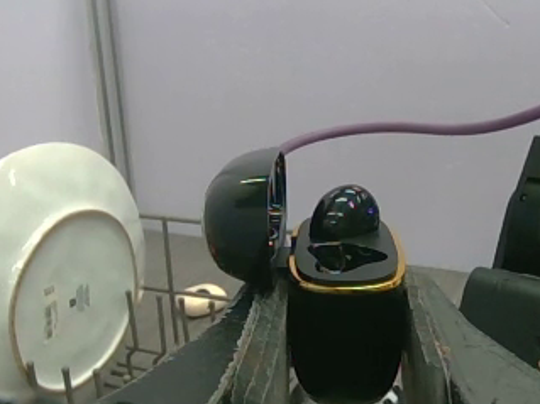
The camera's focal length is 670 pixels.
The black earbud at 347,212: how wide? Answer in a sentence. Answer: The width across the black earbud at 347,212 works out to 1.4 centimeters.
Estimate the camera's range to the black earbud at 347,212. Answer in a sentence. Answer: In this image, the depth of the black earbud at 347,212 is roughly 13.7 centimeters.
